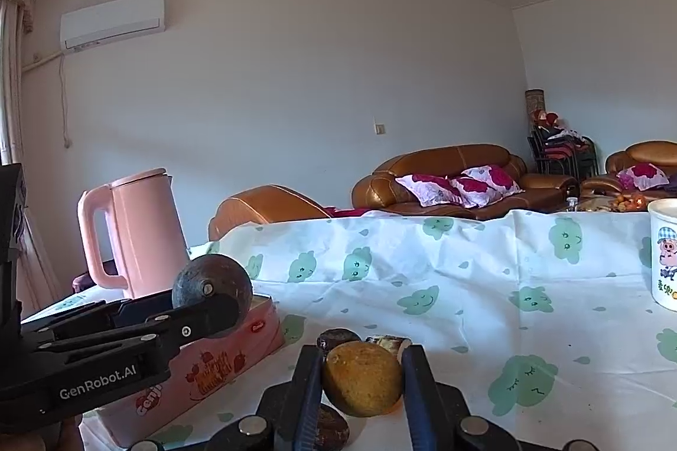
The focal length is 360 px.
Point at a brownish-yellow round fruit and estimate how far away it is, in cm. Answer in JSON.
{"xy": [362, 379], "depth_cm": 10.8}
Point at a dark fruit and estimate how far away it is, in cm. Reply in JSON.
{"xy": [208, 275], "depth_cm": 19.0}
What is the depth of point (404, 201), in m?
2.698
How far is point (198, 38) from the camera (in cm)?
213.8
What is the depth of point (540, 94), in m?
4.004
